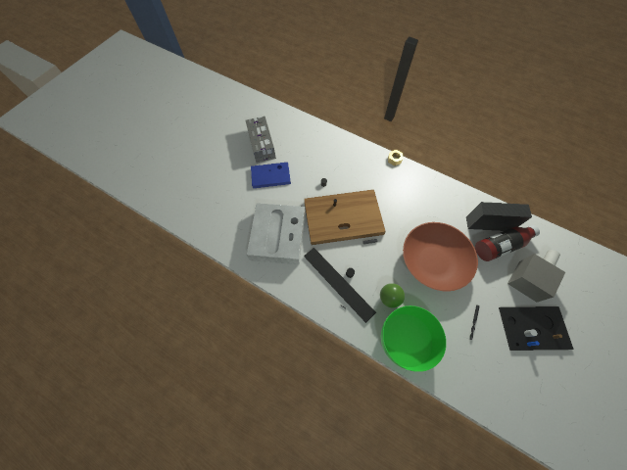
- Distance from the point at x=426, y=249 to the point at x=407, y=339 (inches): 9.2 in
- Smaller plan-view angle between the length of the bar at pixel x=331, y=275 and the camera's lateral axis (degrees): 48°
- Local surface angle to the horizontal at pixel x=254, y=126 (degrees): 0°
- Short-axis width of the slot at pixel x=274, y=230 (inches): 1.3 in
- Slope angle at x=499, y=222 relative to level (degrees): 90°
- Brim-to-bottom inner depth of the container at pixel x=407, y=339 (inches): 2.3 in
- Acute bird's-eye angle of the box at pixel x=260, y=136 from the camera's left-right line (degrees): 74°
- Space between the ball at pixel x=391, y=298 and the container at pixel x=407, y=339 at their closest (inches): 0.3 in
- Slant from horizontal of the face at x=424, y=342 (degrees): 0°
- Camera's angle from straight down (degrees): 24°
